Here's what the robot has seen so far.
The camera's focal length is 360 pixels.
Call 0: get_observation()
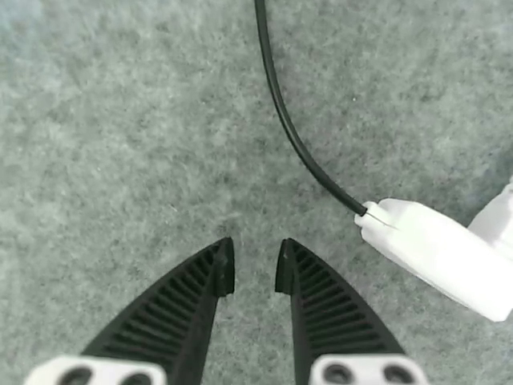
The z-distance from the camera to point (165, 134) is 14 centimetres.
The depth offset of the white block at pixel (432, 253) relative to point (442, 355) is -3 centimetres.
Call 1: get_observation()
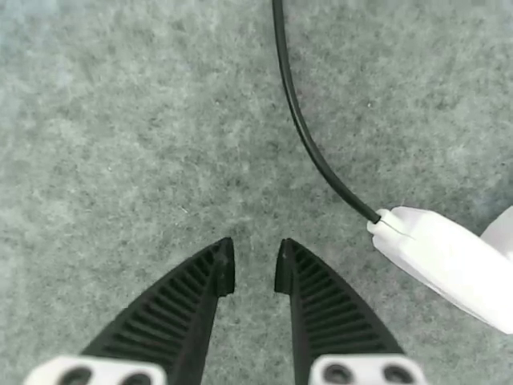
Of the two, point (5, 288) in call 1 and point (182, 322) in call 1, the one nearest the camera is point (182, 322) in call 1.
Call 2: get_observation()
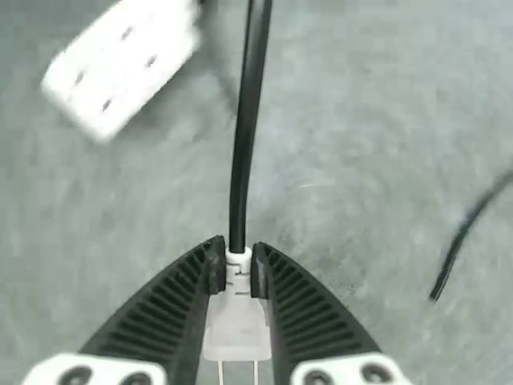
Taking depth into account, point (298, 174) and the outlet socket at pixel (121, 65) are 9 centimetres apart.
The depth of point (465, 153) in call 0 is 15 centimetres.
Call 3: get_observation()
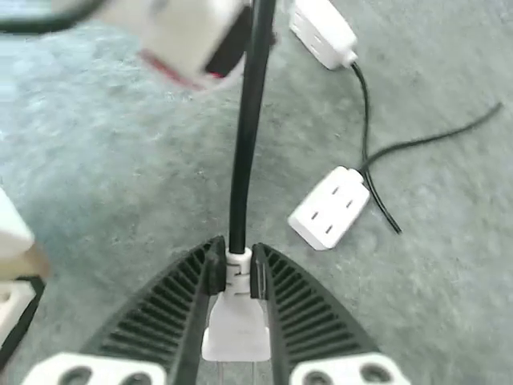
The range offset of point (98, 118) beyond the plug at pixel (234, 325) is 11 centimetres.
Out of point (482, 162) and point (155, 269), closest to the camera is point (155, 269).
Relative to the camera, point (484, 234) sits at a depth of 25 centimetres.
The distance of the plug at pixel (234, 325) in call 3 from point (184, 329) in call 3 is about 5 centimetres.
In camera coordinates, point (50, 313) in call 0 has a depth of 14 centimetres.
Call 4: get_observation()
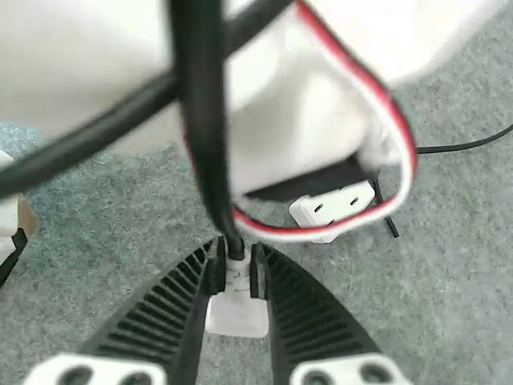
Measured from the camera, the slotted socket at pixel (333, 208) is 22 centimetres away.
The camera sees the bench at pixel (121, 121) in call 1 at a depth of 13 centimetres.
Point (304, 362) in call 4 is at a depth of 8 centimetres.
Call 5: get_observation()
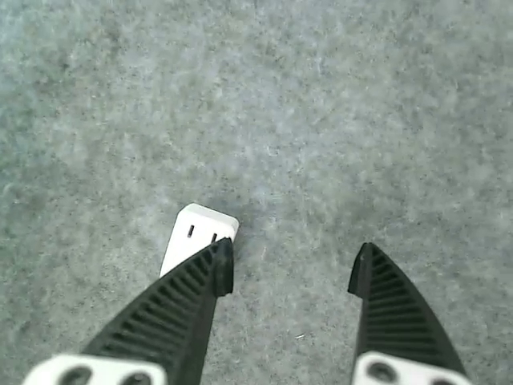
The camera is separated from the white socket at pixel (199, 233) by 18 centimetres.
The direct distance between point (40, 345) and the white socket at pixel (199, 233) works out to 12 centimetres.
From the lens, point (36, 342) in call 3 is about 20 centimetres away.
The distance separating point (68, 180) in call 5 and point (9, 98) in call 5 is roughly 6 centimetres.
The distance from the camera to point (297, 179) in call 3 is 25 centimetres.
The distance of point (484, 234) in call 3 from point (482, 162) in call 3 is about 5 centimetres.
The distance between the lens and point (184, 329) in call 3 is 9 centimetres.
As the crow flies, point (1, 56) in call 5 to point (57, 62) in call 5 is 3 centimetres.
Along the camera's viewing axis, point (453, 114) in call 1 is 15 centimetres out.
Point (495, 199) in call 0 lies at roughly 14 centimetres from the camera.
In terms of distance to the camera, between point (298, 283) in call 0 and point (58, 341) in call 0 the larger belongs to point (58, 341) in call 0.
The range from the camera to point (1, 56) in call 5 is 21 centimetres.
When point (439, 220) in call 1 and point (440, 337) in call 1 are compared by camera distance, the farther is point (440, 337) in call 1.
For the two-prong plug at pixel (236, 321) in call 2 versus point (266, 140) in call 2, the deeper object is point (266, 140) in call 2.
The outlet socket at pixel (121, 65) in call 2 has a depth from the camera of 13 centimetres.
